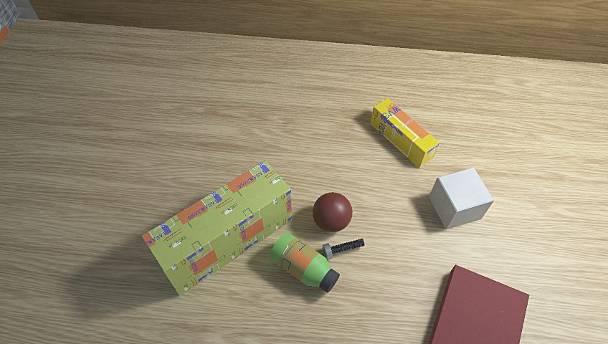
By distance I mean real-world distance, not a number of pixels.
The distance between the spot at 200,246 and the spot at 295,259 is 13 centimetres.
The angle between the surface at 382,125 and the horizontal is 90 deg.
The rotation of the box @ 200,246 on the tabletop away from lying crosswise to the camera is 38 deg.
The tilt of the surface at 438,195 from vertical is 0 deg.
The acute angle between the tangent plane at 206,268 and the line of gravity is 0 deg.
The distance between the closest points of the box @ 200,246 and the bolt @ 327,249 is 6 centimetres.
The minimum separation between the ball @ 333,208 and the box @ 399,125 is 14 centimetres.
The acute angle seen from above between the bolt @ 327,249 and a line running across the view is 16 deg.
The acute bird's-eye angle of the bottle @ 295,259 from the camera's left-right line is 36 deg.
